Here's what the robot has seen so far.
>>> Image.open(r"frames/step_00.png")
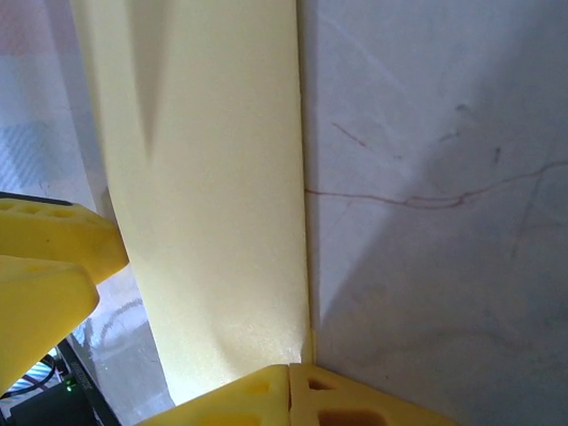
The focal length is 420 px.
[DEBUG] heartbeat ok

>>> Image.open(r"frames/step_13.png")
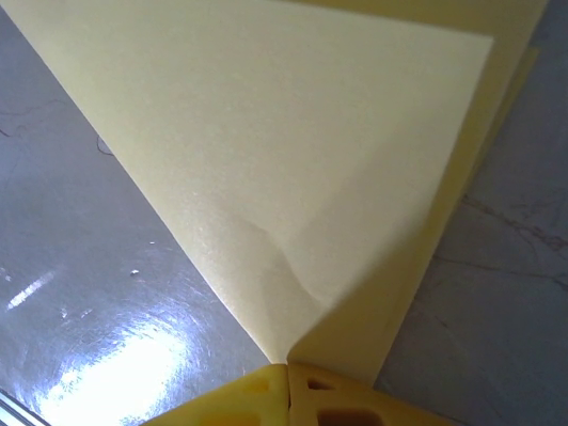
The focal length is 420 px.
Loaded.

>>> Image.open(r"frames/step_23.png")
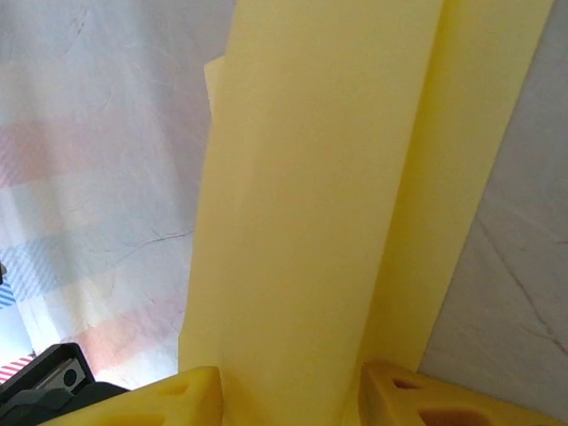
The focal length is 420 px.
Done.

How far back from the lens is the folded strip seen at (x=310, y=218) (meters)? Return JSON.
{"estimate_m": 0.081}
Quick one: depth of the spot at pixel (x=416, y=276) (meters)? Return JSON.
{"estimate_m": 0.074}
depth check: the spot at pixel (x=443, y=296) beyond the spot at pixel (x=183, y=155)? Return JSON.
{"estimate": false}
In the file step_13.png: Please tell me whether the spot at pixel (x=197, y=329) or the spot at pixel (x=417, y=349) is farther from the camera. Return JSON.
{"estimate": "spot at pixel (x=197, y=329)"}
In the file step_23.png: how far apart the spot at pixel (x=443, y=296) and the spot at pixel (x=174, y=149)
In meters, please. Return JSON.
{"estimate_m": 0.088}
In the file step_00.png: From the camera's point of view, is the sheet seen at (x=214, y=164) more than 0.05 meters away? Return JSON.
{"estimate": true}
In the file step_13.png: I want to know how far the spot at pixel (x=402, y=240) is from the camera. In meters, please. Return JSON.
{"estimate_m": 0.063}
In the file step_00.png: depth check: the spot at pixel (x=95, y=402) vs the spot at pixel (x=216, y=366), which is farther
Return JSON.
{"estimate": "spot at pixel (x=95, y=402)"}
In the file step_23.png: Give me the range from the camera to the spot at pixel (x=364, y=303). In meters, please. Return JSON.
{"estimate_m": 0.079}
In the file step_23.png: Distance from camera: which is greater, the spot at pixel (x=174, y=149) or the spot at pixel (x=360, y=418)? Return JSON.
{"estimate": "spot at pixel (x=174, y=149)"}
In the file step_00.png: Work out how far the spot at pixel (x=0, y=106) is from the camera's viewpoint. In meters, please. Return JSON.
{"estimate_m": 0.278}
